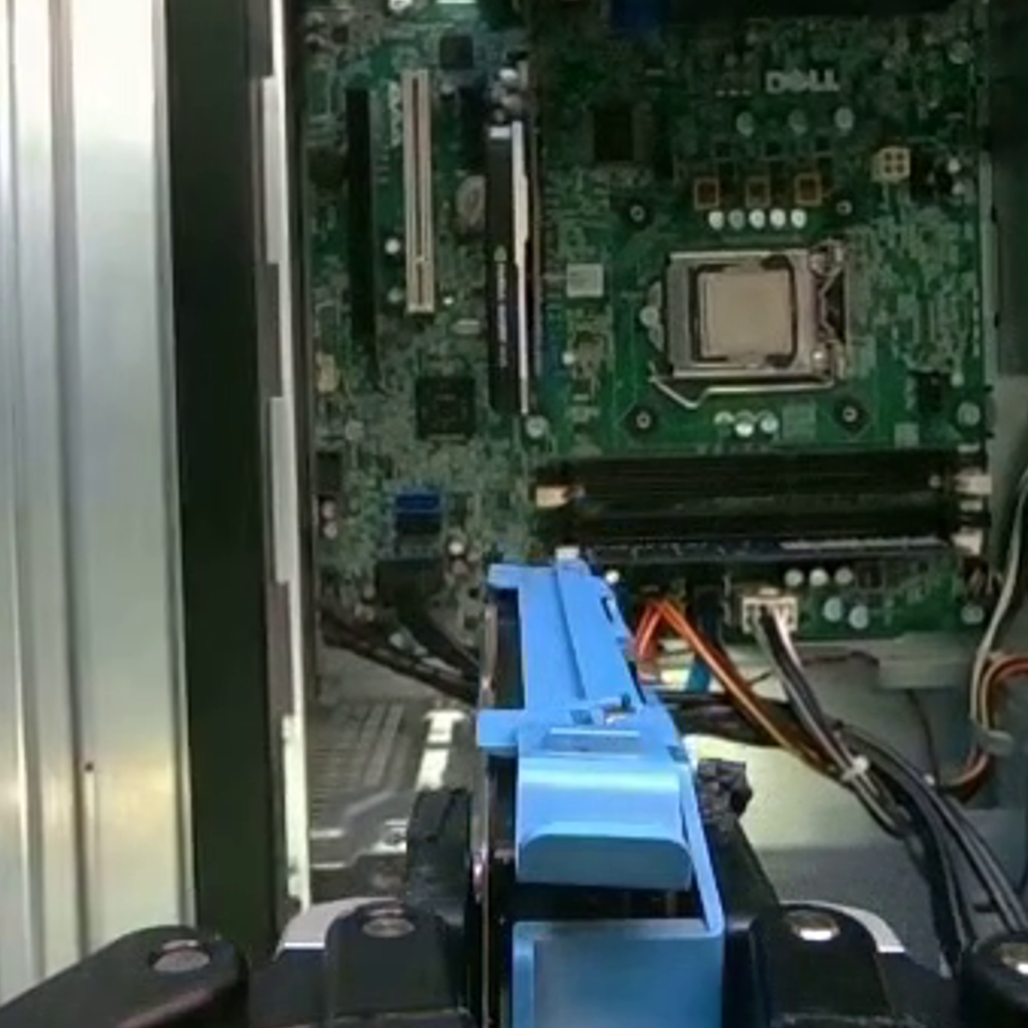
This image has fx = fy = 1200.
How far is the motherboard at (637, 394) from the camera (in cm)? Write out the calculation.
Real size ≈ 20.1 cm
Edges: (629, 591), (652, 31)
Size in the image = √((652 − 629)² + (591 − 31)²) = 560 px
Depth = focal length × real size ÷ size in the image = 1200 × 20.1 ÷ 560 = 43.1 cm
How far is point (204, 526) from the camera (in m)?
0.279
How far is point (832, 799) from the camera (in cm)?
45.3
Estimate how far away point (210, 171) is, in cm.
27.9
